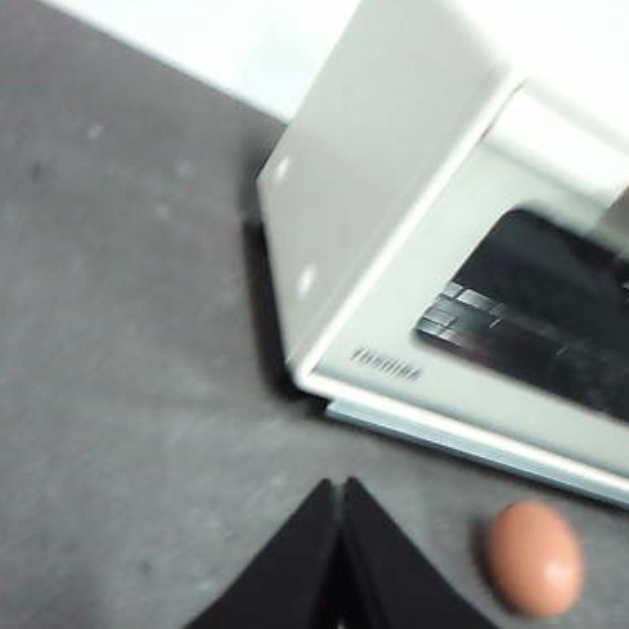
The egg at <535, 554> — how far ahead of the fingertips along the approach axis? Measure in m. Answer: 0.205 m forward.
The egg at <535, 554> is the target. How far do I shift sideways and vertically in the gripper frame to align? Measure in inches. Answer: It's 3.7 in right and 6.7 in down.
